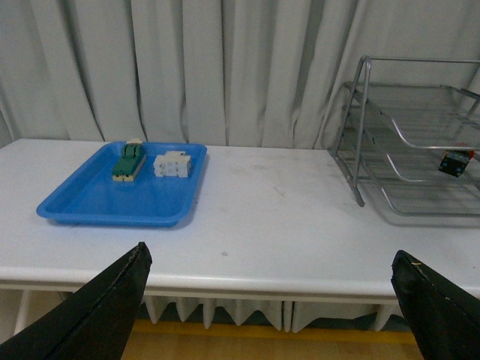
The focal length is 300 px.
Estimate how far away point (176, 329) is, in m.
1.20
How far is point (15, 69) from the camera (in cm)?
72.2
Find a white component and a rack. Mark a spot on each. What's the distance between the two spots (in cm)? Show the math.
White component: at (172, 164), depth ~ 65.8 cm
Rack: at (440, 124), depth ~ 67.4 cm
Offset across the image ~ 61.1 cm
Depth offset = 67.4 - 65.8 = 1.6 cm
Total distance = sqrt(offset across the image**2 + depth offset**2) = sqrt(61.1**2 + 1.6**2) = 61.1 cm
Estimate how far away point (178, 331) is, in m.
1.20
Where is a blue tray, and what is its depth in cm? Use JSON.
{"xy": [88, 198], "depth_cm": 59.5}
